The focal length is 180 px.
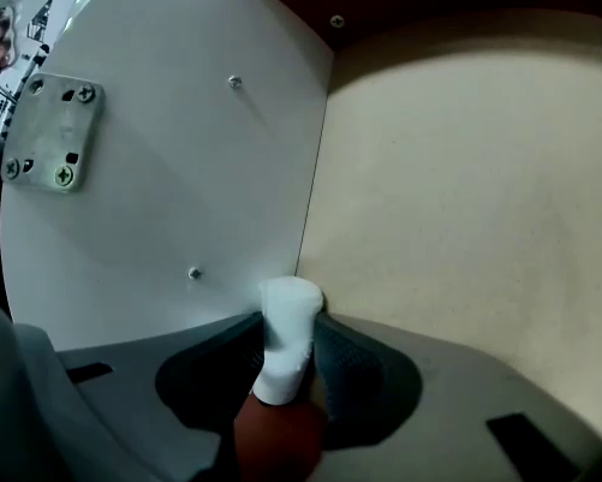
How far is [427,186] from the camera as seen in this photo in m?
0.09

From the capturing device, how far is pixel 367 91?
107 millimetres

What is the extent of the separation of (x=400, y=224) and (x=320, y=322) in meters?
0.07

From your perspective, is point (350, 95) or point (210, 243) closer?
point (210, 243)

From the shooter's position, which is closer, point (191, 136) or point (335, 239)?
point (191, 136)

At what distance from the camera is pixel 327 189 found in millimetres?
131

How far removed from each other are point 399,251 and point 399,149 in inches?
2.46

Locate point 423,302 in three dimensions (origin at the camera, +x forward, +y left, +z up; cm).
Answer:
(8.9, -6.7, -3.4)

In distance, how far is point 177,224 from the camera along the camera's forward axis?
0.08 meters

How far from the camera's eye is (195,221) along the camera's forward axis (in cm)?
8.6

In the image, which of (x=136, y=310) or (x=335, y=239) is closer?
(x=136, y=310)

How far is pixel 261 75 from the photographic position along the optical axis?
3.37 inches

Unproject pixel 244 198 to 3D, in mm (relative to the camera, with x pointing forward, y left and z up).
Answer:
(102, 33, 25)

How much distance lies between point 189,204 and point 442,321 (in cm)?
14.6

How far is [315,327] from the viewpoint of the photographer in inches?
4.21

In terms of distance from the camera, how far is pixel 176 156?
7.1 centimetres

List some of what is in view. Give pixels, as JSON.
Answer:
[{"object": "tan floor", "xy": [476, 215]}]

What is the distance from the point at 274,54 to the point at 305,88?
1.35 inches
